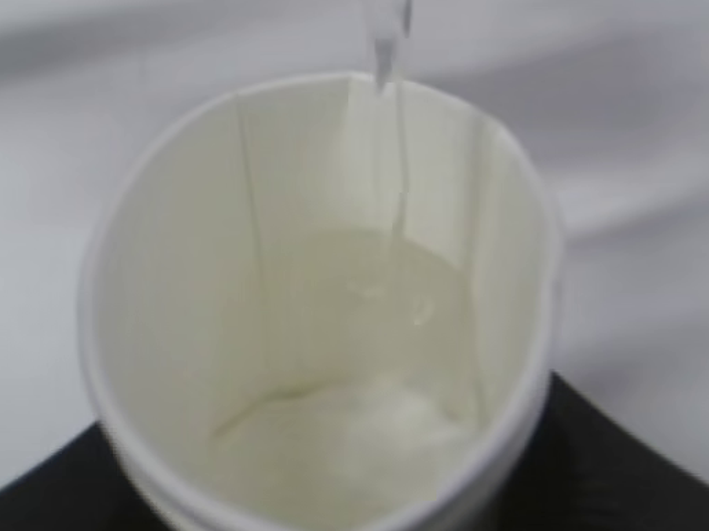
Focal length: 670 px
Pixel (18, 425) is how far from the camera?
About 23.1 centimeters
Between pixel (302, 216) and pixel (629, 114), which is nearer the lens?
Pixel (302, 216)
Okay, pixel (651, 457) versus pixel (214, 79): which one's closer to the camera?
Pixel (651, 457)
